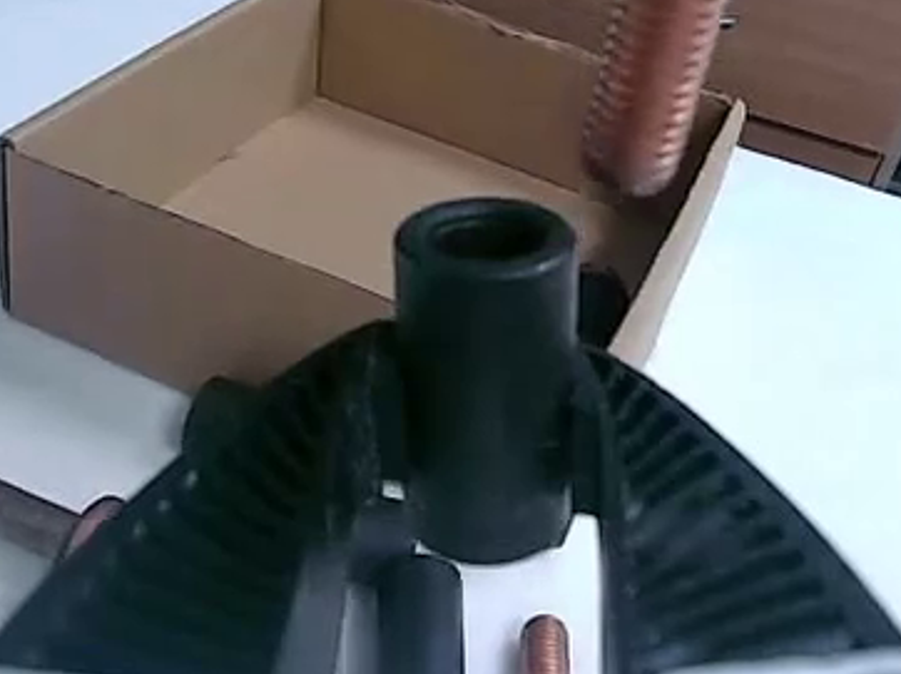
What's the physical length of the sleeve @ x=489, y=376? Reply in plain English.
Best guess, 4.2 centimeters.

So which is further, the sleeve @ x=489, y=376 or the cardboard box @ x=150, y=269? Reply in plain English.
The cardboard box sits farther back.

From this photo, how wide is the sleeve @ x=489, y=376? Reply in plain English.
It measures about 2.2 centimeters.

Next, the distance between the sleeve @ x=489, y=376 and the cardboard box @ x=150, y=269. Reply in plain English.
approx 16.0 centimeters

